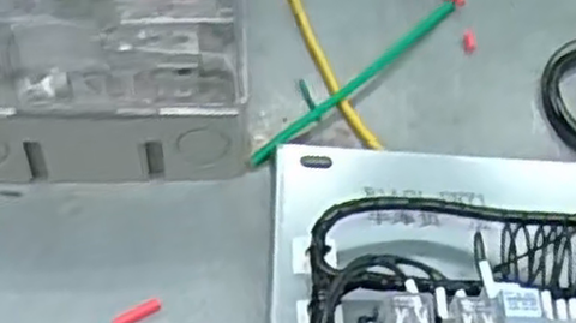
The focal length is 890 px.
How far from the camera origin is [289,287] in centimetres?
47.7

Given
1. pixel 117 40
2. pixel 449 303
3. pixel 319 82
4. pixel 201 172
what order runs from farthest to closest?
1. pixel 319 82
2. pixel 201 172
3. pixel 117 40
4. pixel 449 303

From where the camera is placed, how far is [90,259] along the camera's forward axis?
0.500m

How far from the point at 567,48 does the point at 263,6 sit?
0.722ft

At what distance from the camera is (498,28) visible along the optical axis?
644 millimetres

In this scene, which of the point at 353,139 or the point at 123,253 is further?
the point at 353,139

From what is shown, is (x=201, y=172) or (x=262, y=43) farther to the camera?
(x=262, y=43)

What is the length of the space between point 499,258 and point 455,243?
1.19 inches

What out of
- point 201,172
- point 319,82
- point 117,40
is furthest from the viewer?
point 319,82

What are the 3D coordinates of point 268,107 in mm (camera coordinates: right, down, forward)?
(-13, -35, 581)

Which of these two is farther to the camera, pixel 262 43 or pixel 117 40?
pixel 262 43

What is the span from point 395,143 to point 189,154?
0.136 m

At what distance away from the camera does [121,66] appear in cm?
49.5

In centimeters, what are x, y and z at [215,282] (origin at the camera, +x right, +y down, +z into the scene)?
(-4.0, 6.7, 49.3)

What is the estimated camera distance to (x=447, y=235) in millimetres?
504

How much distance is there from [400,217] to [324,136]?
86 millimetres

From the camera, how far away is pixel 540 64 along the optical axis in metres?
0.619

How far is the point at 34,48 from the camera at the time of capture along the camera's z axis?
0.506m

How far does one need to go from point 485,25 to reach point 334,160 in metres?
0.185

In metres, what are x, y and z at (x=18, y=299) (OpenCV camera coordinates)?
(-0.145, 0.074, 0.484)

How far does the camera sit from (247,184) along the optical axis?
538mm

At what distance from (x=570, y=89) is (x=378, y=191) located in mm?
172

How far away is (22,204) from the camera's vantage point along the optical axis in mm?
526
